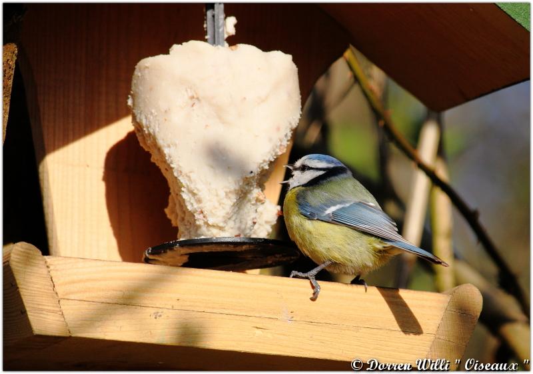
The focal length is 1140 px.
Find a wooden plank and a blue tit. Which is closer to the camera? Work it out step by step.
Wooden plank: pixel (217, 317), depth ≈ 56.8 cm
Blue tit: pixel (339, 221), depth ≈ 65.6 cm
Compare the depths: 56.8 < 65.6
Closer: wooden plank
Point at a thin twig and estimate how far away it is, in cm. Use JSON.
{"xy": [437, 181], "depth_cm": 86.6}
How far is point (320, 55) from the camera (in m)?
0.778
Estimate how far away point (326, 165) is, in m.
0.721
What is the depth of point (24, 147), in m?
0.747
